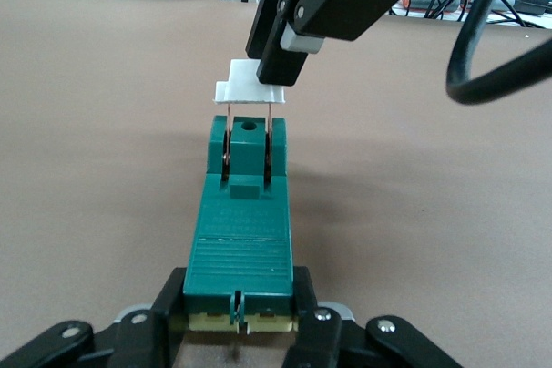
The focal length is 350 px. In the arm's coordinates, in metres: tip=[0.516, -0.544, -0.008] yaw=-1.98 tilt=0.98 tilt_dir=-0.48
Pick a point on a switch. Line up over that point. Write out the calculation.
Switch: pixel (242, 231)
Where the gripper would land: (241, 286)
Error right in the picture ≈ -0.001 m
Error up in the picture ≈ 0.009 m
Picture right, in the arm's axes = (cos(yaw), sin(yaw)) = (cos(-1.98), sin(-1.98)) = (-0.398, -0.917)
Picture up, in the arm's axes = (-sin(yaw), cos(yaw)) = (0.917, -0.398)
Move = error right × picture right + error up × picture up = -0.001 × (-0.398, -0.917) + 0.009 × (0.917, -0.398) = (0.009, -0.003) m
Target = tip + move = (0.516, -0.544) + (0.009, -0.003) = (0.525, -0.547) m
Length of the move = √(0.009² + (-0.003)²) = 0.009 m
Lined up to begin with (within 0.02 m)? 0.009 < 0.02, so yes
